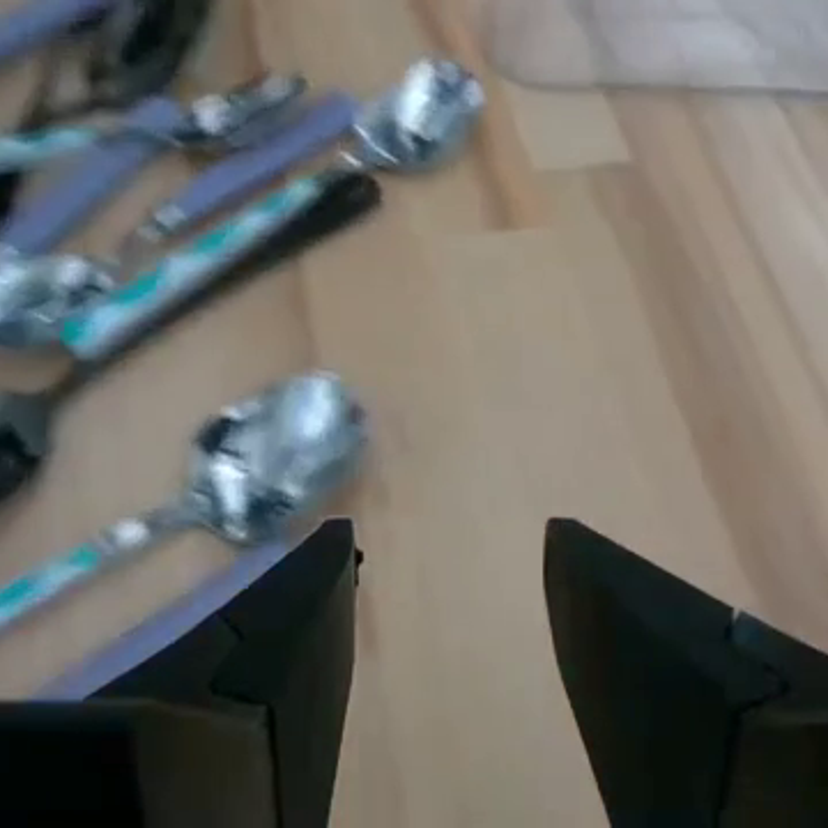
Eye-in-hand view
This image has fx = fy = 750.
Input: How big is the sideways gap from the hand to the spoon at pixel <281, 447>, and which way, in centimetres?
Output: left 4.1 centimetres
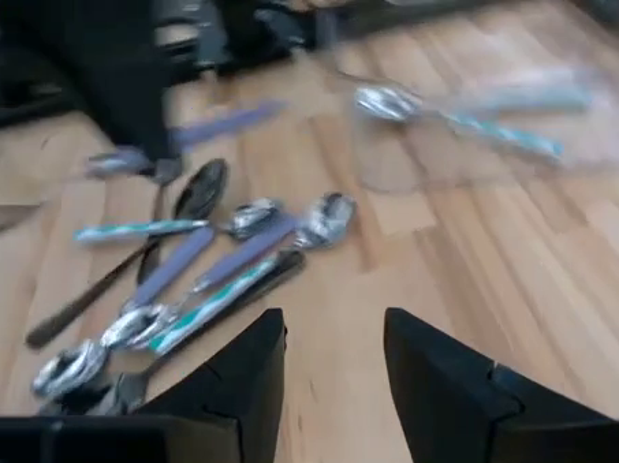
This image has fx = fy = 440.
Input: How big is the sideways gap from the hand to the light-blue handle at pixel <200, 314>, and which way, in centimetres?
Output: left 7.7 centimetres
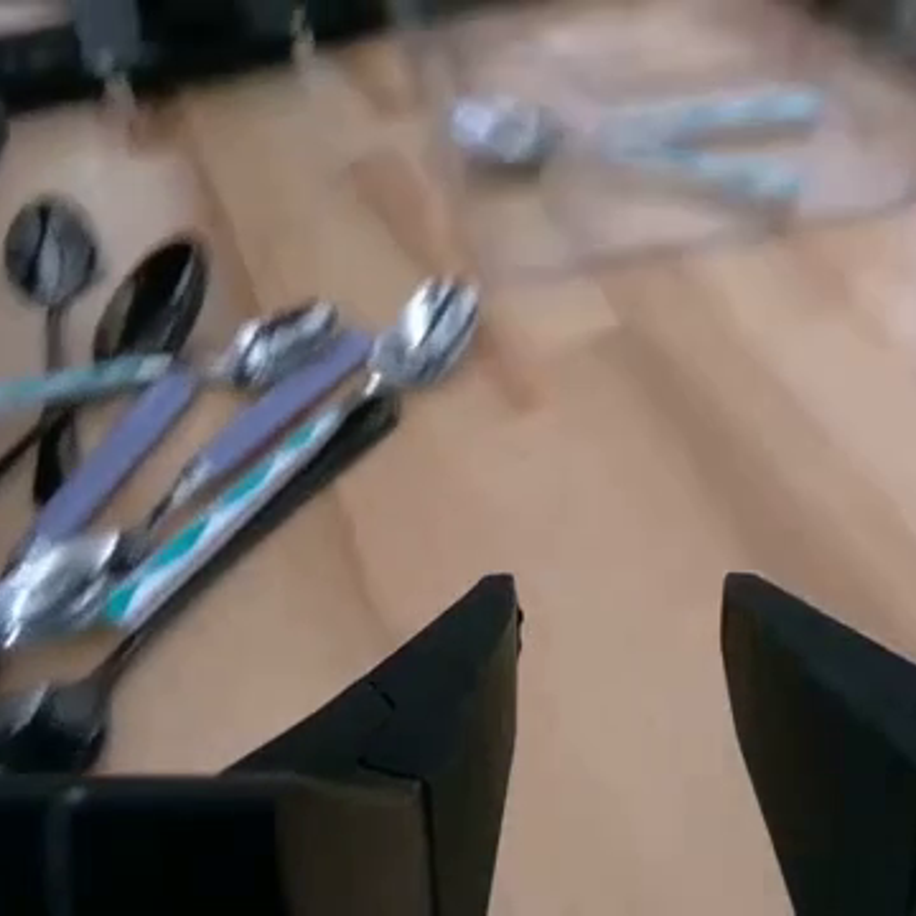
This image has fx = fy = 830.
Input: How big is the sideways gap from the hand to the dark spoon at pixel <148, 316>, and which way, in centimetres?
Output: left 17.2 centimetres
